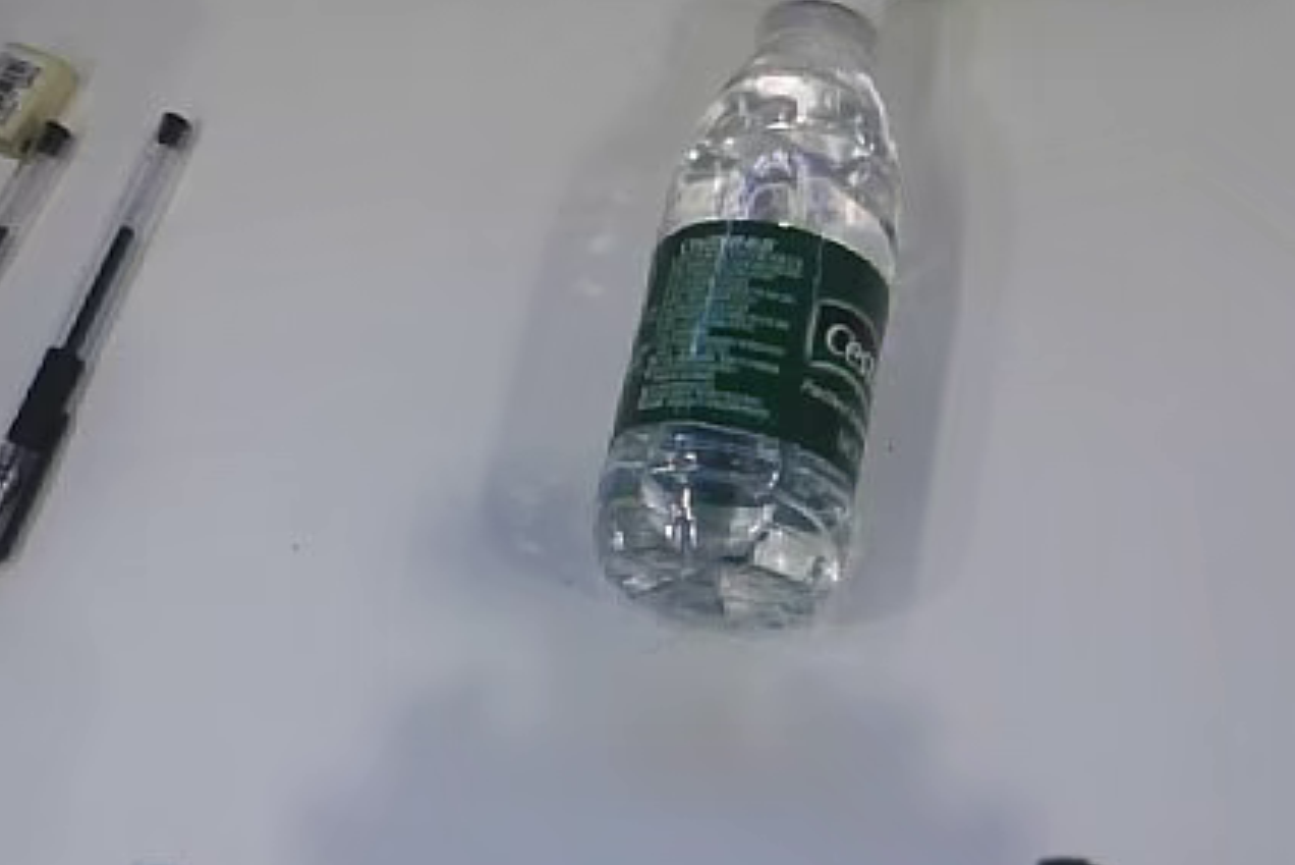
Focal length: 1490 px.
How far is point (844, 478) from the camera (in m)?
0.345
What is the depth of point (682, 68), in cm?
43.8
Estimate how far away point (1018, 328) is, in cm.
39.5
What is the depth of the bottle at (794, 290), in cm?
35.5
